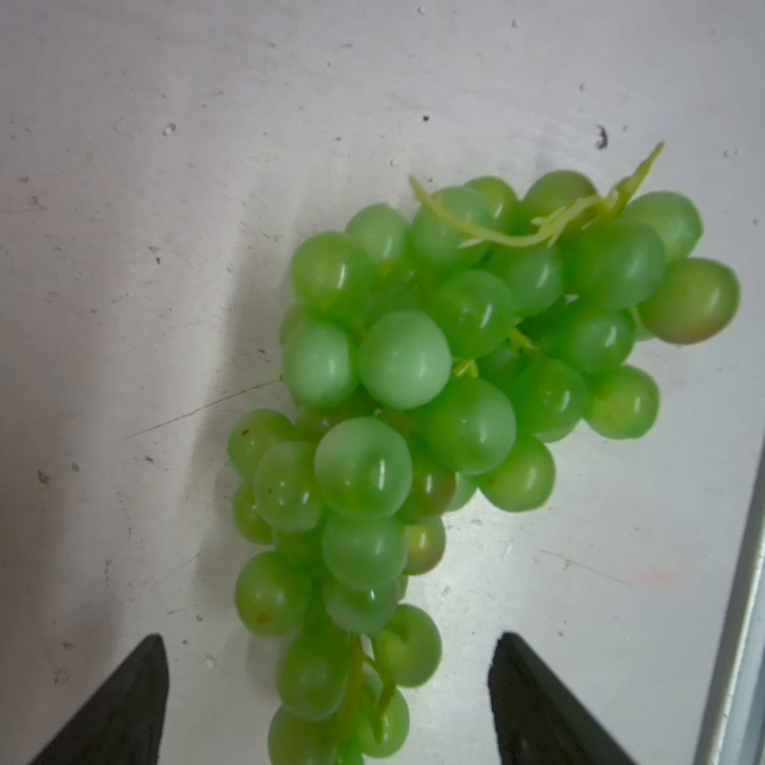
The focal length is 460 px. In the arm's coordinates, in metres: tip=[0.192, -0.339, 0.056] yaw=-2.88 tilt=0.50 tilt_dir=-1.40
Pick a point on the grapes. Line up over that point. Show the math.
Grapes: pixel (433, 427)
Spot straight below the gripper: (315, 634)
Error right in the image ≈ 0.022 m
Error up in the image ≈ 0.047 m
Image right, in the arm's axes = (cos(yaw), sin(yaw)) = (cos(-2.88), sin(-2.88)) = (-0.966, -0.259)
Image up, in the arm's axes = (-sin(yaw), cos(yaw)) = (0.259, -0.966)
Move = error right × image right + error up × image up = 0.022 × (-0.966, -0.259) + 0.047 × (0.259, -0.966) = (-0.009, -0.051) m
Target = tip + move = (0.192, -0.339) + (-0.009, -0.051) = (0.183, -0.390) m
Length of the move = √((-0.009)² + (-0.051)²) = 0.052 m
Already lined up (within 0.02 m)? 0.052 ≥ 0.02, so no
